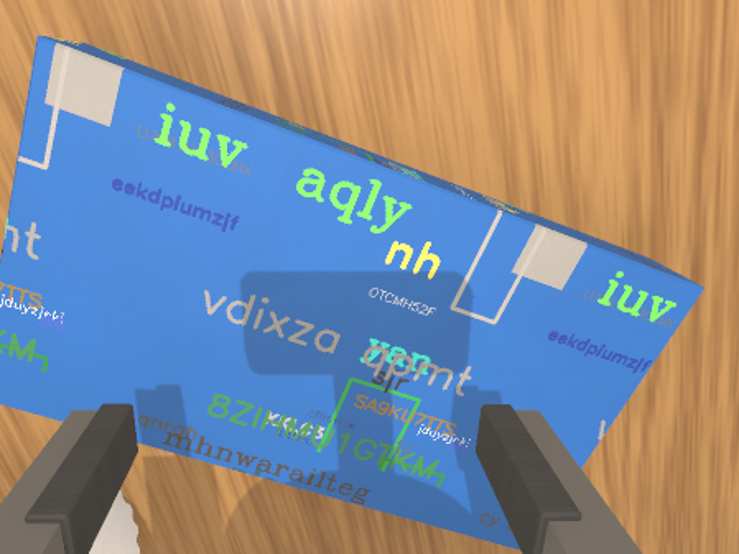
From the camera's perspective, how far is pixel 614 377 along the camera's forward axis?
158mm

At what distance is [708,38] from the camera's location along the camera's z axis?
0.15 meters

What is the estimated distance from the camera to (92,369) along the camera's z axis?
0.458ft

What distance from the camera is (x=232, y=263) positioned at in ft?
0.43

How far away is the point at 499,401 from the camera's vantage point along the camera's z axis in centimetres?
15.8

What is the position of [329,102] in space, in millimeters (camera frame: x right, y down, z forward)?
(-13, -52, 143)

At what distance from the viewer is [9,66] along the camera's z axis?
129mm

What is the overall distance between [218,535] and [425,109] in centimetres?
18.5

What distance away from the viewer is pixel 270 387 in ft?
0.48

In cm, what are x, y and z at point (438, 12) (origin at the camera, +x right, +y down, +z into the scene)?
(1.9, -7.5, 13.7)

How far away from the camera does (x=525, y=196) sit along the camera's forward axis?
0.528 feet

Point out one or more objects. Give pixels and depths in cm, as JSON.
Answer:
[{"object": "box", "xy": [298, 296], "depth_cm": 13.7}]
